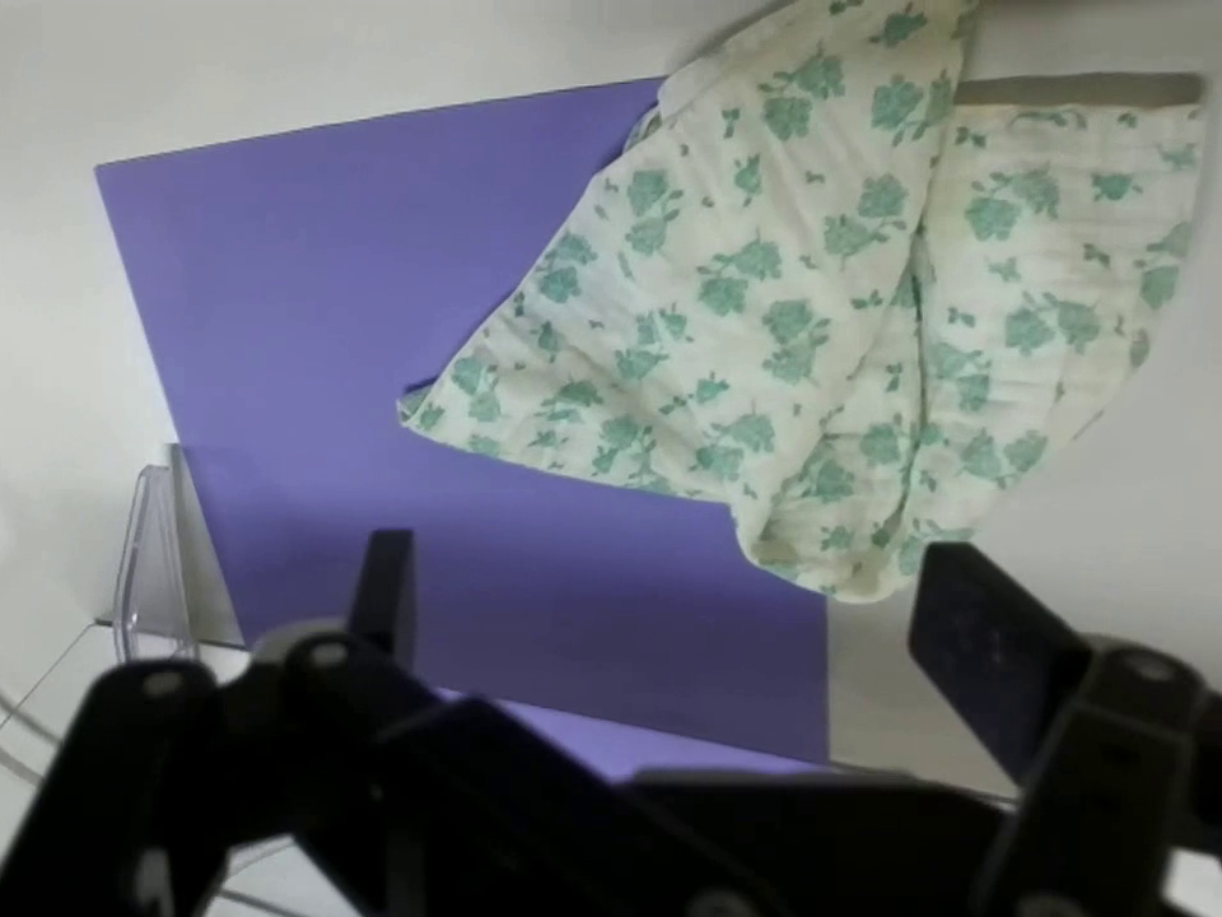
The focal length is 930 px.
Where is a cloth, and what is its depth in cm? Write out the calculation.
Location: (770, 280)
Edges: (598, 172), (1124, 381)
Apparent size = √((1124 - 598)² + (381 - 172)²) = 566 px
Physical size ≈ 16.8 cm
Distance from the camera = focal length × physical size / apparent size = 930 × 16.8 / 566 = 27.6 cm
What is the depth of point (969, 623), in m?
0.14
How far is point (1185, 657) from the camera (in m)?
0.36
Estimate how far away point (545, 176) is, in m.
0.32
